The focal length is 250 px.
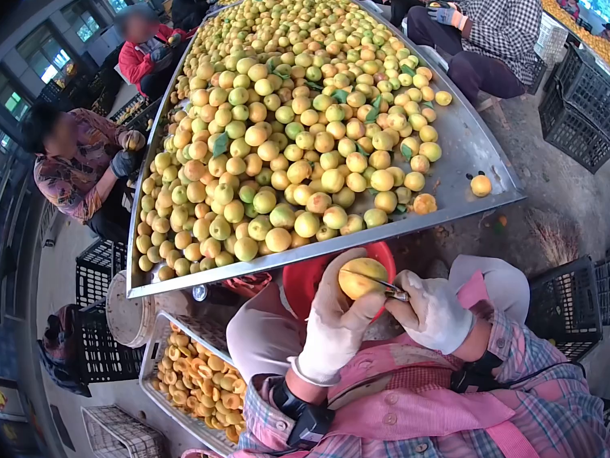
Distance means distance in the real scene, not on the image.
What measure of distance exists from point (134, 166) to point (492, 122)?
167.7 centimetres

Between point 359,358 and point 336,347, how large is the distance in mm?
246

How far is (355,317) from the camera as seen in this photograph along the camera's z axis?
0.760 ft

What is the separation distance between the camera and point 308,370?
0.239 m

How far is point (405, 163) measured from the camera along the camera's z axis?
55.1 cm

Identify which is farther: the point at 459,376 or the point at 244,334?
the point at 244,334

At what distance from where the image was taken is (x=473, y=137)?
524mm

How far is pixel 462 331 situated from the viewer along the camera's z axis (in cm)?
23.0

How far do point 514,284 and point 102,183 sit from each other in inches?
47.78

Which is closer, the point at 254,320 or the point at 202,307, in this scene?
the point at 254,320

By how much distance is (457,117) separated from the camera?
554 mm

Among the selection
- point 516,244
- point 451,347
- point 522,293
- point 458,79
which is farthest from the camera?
point 516,244

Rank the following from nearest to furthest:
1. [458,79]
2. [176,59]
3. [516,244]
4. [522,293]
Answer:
[522,293] < [458,79] < [516,244] < [176,59]

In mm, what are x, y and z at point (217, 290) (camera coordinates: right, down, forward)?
(-296, 205, 782)

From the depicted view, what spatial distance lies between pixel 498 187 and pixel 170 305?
1.114m

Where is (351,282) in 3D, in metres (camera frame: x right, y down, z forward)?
(0.046, 0.054, 0.244)

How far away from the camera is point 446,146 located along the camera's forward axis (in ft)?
1.734

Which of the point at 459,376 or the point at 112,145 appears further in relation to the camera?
the point at 112,145

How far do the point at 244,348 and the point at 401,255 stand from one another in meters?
0.660

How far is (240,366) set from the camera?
412mm

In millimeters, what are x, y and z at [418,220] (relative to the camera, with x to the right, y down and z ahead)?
(218, -18, 442)

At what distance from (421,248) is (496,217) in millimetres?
372

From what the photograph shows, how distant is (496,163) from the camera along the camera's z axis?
45.4 cm
